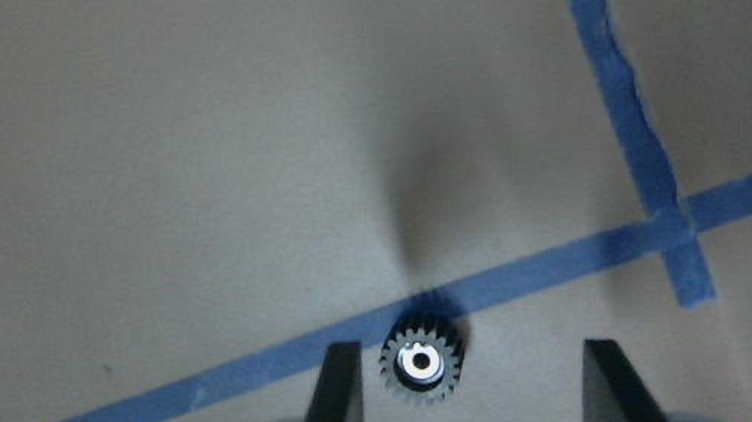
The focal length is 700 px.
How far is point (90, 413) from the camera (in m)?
0.207
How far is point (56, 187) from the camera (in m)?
0.199
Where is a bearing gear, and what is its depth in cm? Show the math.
Pixel: (421, 356)
Opposite edges: (414, 401), (428, 315)
Size in the image = √((428 − 414)² + (401 − 315)²) = 87 px
Actual size ≈ 2.3 cm
Depth = focal length × actual size ÷ size in the image = 700 × 2.3 ÷ 87 = 18.5 cm
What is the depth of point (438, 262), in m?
0.187
